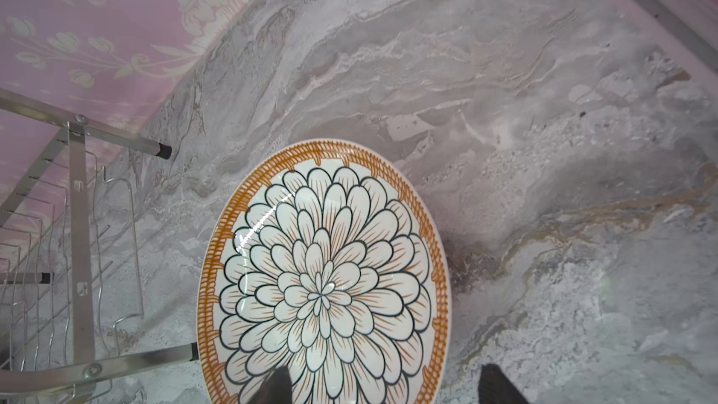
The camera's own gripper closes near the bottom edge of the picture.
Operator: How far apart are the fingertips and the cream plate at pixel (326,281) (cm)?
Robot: 14.0
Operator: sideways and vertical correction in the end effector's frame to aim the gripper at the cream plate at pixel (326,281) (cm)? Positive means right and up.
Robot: (-4.6, -5.5)
